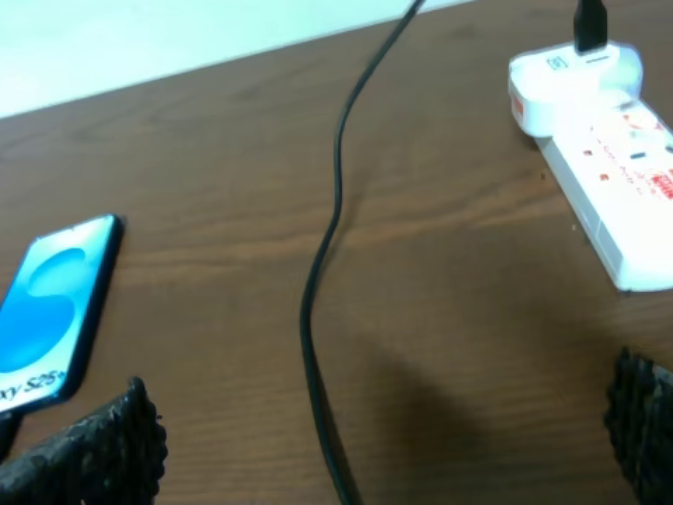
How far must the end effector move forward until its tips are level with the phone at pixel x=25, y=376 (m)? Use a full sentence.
The approach-axis offset between the TCP and the phone is 0.131 m.
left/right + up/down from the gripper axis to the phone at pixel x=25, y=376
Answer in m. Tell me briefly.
It's 0.196 m to the left and 0.101 m down.
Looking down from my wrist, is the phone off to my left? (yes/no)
yes
